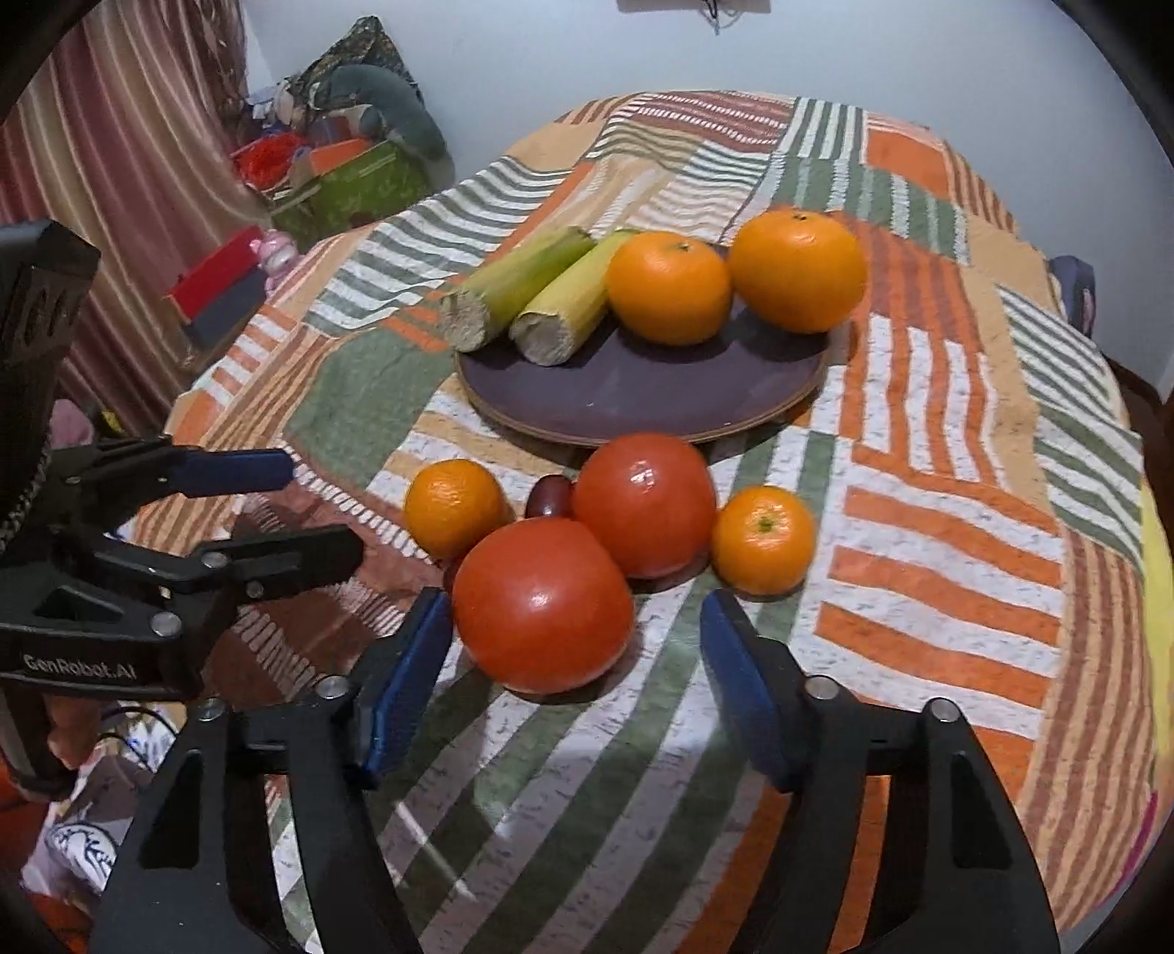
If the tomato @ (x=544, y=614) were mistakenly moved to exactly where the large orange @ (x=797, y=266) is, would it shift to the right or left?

right

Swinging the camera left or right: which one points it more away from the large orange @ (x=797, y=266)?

left

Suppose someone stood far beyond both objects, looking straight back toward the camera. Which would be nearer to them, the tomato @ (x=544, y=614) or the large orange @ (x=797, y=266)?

the large orange

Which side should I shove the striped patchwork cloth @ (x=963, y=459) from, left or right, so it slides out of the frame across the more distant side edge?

right

